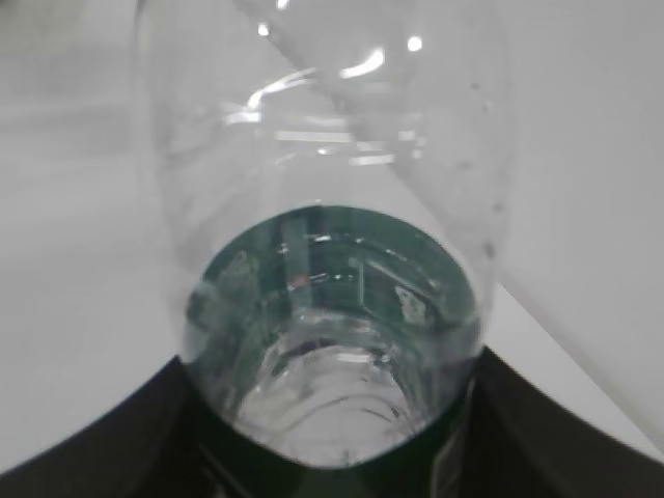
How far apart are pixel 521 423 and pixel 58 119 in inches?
18.63

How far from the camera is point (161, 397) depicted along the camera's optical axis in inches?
3.30

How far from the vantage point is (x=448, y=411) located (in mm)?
104

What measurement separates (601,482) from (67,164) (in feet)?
1.46

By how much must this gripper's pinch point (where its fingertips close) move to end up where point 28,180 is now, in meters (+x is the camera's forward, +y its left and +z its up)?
(0.276, 0.235, 0.064)

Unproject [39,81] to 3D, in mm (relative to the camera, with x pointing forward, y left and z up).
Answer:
(466, 267, 135)

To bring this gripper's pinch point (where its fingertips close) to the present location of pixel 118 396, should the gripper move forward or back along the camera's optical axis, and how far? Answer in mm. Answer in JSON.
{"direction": "forward", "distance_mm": 196}

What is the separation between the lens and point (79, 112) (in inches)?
18.07

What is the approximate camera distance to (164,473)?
71 millimetres

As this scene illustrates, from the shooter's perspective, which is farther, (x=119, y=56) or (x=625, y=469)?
(x=119, y=56)

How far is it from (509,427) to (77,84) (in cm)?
51.2

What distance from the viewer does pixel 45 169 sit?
408 millimetres

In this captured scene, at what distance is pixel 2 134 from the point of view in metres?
0.42

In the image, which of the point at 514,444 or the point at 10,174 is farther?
the point at 10,174

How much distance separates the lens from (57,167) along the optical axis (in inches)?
16.27

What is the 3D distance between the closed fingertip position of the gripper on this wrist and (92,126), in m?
0.41

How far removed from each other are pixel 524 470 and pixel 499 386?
21 millimetres

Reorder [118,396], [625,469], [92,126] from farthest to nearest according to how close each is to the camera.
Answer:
[92,126], [118,396], [625,469]

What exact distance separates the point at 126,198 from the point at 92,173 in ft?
0.12

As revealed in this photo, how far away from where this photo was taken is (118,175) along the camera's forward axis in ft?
1.41

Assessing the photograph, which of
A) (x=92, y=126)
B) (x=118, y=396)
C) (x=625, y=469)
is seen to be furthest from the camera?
(x=92, y=126)

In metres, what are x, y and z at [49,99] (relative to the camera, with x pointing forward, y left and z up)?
(0.458, 0.254, 0.117)

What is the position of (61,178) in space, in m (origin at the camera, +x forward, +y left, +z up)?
(0.408, 0.217, 0.041)

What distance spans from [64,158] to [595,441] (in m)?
0.44

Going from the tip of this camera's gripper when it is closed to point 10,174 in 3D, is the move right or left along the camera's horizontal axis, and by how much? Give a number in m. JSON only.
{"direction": "left", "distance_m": 0.247}

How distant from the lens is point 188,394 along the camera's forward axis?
8.6cm

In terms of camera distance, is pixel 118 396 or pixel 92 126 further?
pixel 92 126
